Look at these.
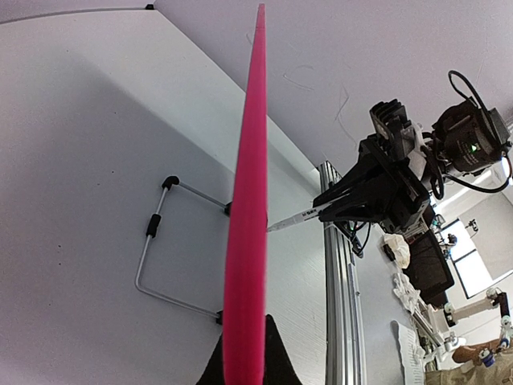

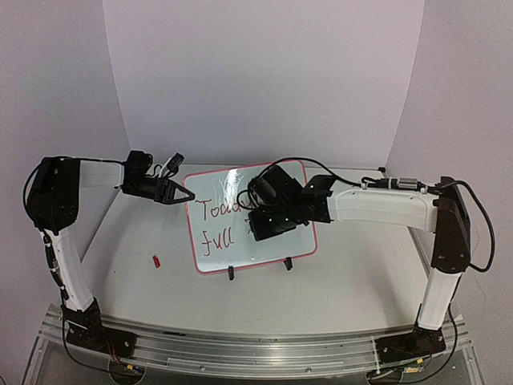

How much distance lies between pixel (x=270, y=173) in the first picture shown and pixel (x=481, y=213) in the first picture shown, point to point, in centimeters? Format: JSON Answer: {"estimate_cm": 521.4}
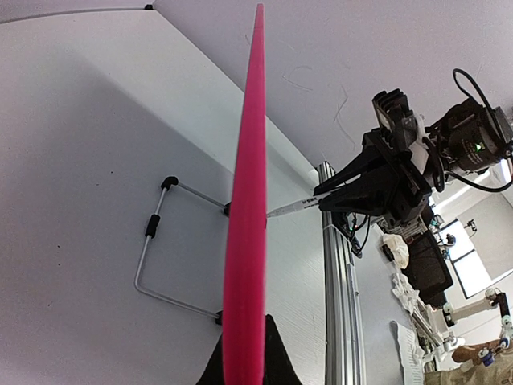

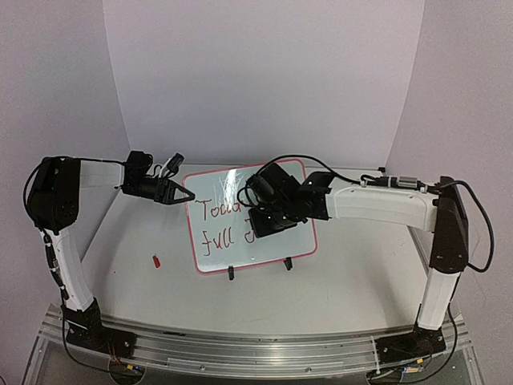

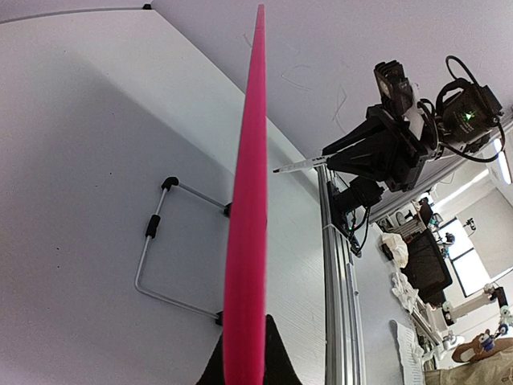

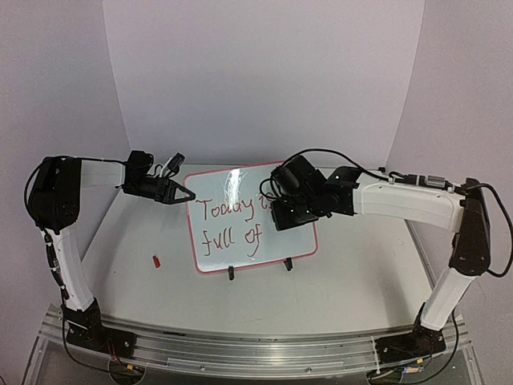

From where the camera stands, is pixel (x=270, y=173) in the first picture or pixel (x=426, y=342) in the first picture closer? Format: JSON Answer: {"estimate": "pixel (x=270, y=173) in the first picture"}
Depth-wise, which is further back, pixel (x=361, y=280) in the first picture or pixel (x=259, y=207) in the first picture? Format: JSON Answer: {"estimate": "pixel (x=361, y=280) in the first picture"}
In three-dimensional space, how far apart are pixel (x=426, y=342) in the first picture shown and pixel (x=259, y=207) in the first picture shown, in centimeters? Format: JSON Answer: {"estimate_cm": 113.9}
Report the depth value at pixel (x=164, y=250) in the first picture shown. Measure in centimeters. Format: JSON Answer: {"estimate_cm": 28.0}
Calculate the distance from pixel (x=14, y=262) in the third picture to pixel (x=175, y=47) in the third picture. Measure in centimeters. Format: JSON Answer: {"estimate_cm": 58.8}
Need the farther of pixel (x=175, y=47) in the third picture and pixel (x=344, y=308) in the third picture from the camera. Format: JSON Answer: {"estimate": "pixel (x=175, y=47) in the third picture"}
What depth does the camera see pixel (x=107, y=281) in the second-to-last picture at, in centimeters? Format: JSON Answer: {"estimate_cm": 21.1}
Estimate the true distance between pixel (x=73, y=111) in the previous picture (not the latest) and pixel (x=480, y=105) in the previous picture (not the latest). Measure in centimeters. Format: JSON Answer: {"estimate_cm": 46.9}
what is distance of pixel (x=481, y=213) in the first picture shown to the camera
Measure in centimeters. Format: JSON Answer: {"estimate_cm": 380.6}
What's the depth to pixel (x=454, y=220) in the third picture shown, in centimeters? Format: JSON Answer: {"estimate_cm": 407.7}
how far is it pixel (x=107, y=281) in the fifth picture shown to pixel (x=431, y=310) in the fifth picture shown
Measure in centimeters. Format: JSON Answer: {"estimate_cm": 127.3}
